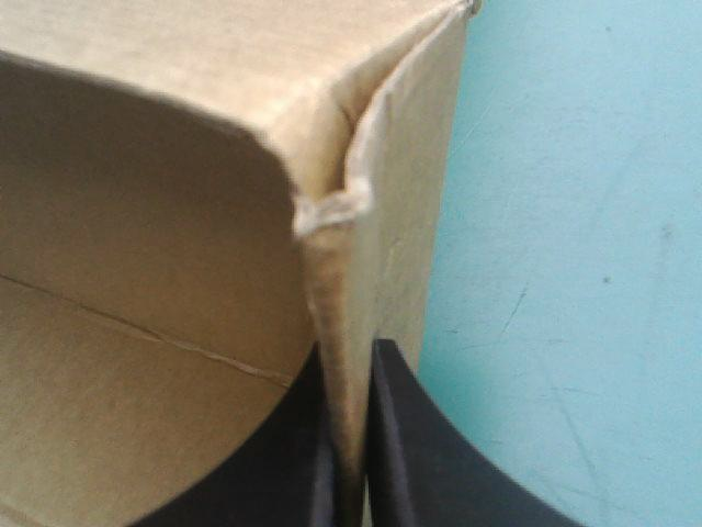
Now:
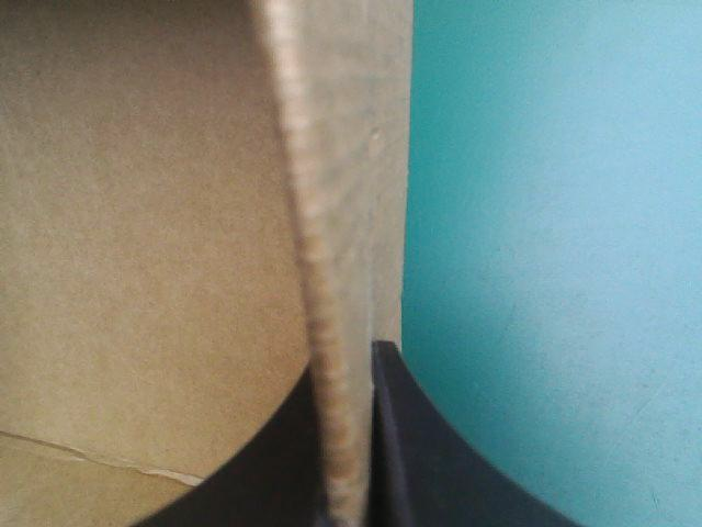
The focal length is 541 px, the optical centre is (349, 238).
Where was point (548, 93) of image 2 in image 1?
out of view
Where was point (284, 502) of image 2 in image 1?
on the gripper
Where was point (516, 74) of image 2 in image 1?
out of view
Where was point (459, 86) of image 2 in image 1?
out of view
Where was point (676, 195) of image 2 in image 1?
out of view
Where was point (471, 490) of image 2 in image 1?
on the gripper
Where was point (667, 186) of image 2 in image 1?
out of view
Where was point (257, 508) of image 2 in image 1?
on the gripper
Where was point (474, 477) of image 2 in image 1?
on the gripper
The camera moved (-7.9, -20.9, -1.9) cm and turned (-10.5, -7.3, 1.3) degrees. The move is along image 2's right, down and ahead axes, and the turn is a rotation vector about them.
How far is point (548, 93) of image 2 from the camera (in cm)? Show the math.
Match in image 1: out of view, so can't triangulate
Depth ≈ 37.2 cm
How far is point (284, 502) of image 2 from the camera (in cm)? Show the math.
Match in image 1: it moves with the camera, so can't triangulate
Depth ≈ 6.3 cm
